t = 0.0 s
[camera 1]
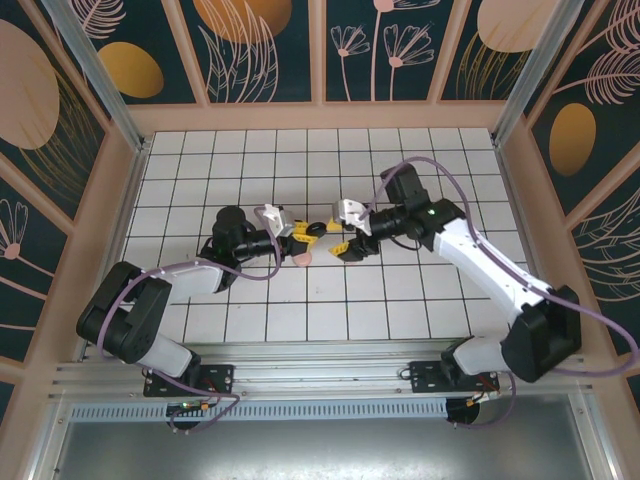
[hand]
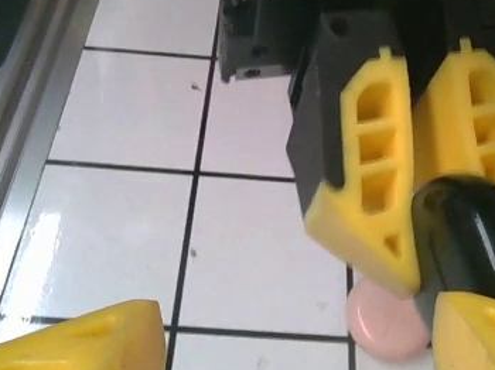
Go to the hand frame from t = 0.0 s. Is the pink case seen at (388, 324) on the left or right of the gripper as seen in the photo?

right

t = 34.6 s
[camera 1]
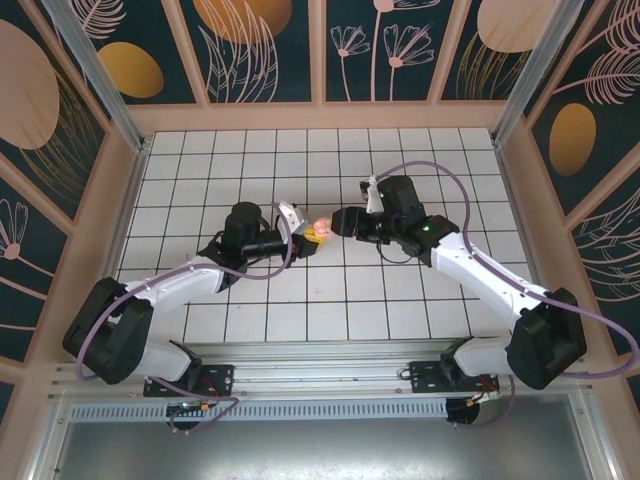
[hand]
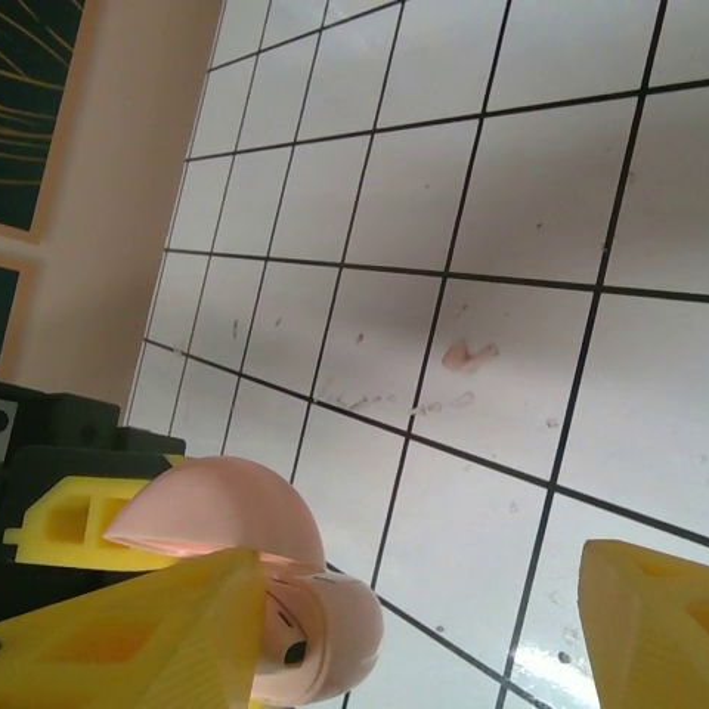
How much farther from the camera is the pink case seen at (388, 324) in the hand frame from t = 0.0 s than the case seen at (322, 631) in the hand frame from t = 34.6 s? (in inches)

8.2

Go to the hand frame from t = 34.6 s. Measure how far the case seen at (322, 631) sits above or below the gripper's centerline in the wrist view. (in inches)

down: 0.4

